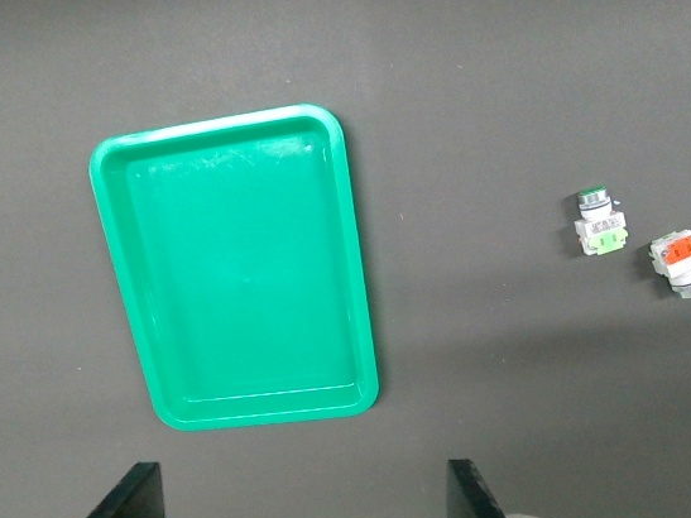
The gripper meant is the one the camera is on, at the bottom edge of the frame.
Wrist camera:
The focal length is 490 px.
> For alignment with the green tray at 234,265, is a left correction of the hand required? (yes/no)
yes
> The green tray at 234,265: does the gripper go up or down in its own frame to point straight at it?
up
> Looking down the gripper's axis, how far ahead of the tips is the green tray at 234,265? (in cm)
38.7 centimeters
